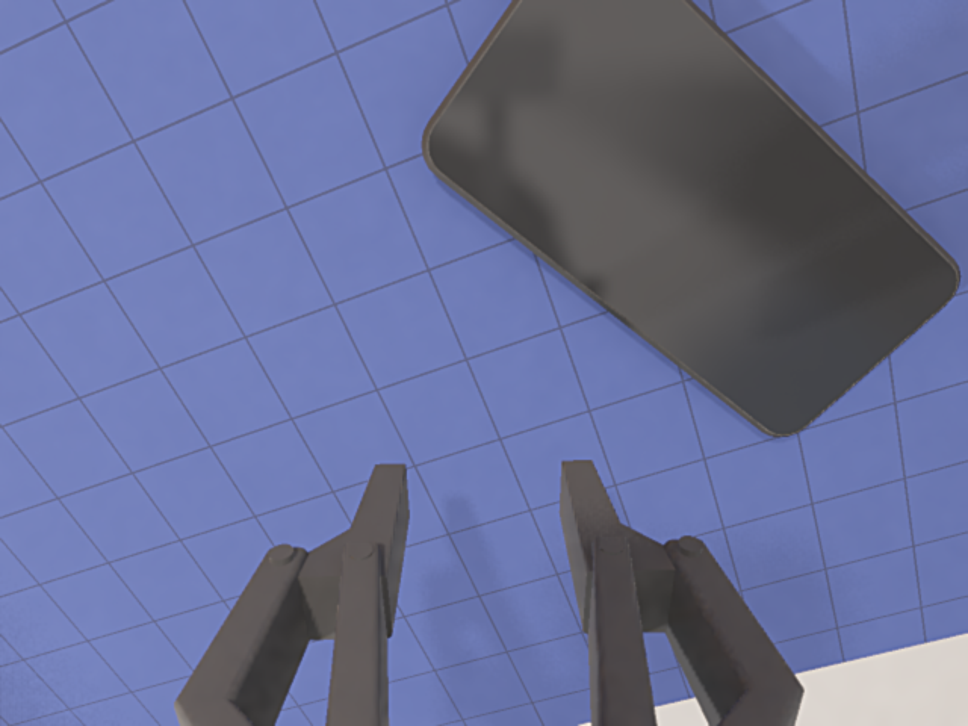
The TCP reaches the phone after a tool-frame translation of 5.4 centimeters right, 6.3 centimeters up and 3.9 centimeters forward.
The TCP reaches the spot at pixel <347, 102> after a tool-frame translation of 3.5 centimeters left, 8.6 centimeters up and 5.0 centimeters forward.
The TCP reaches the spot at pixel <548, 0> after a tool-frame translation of 1.6 centimeters right, 10.9 centimeters up and 4.0 centimeters forward.
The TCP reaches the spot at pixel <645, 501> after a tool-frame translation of 5.5 centimeters right, 3.9 centimeters down and 4.7 centimeters forward.
